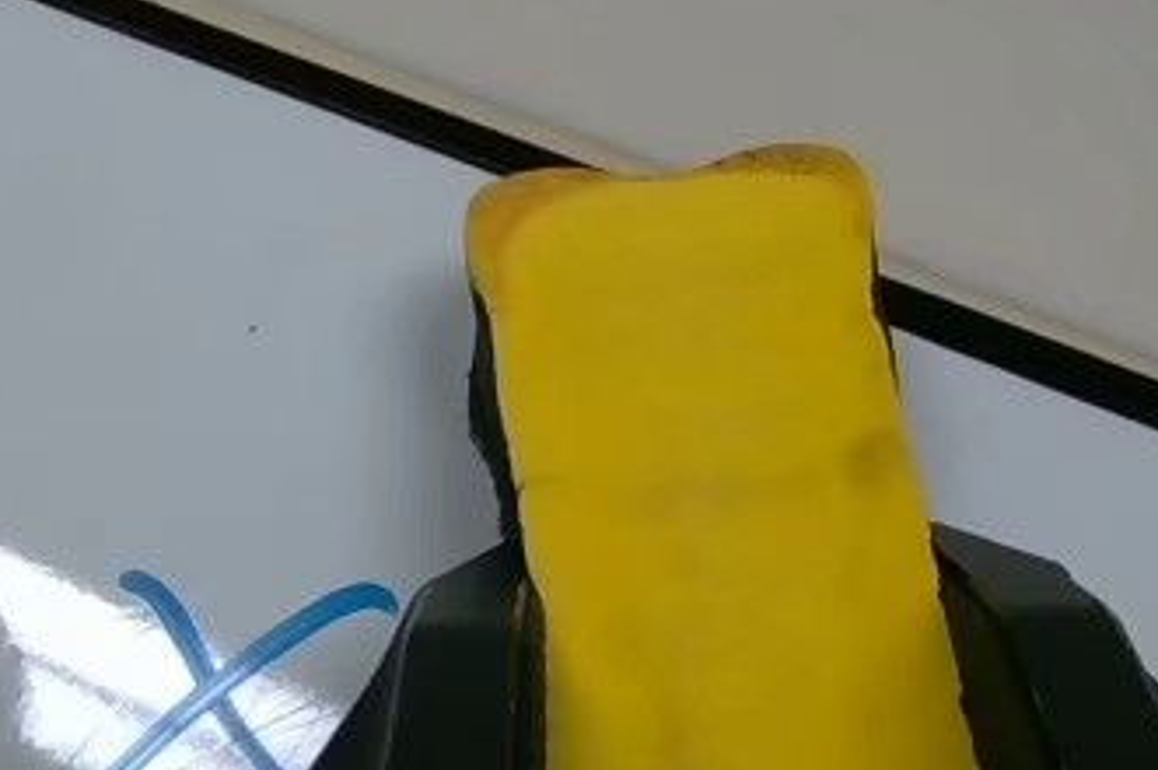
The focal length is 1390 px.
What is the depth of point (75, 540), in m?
0.13
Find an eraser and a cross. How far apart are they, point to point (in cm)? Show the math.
Eraser: at (732, 638), depth ~ 8.7 cm
Cross: at (215, 687), depth ~ 12.1 cm
Offset in the image plane ~ 4.3 cm
Depth offset = 12.1 - 8.7 = 3.4 cm
Distance = sqrt(offset in the image plane**2 + depth offset**2) = sqrt(4.3**2 + 3.4**2) = 5.5 cm
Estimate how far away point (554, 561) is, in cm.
9.1
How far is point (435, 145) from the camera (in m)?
0.15
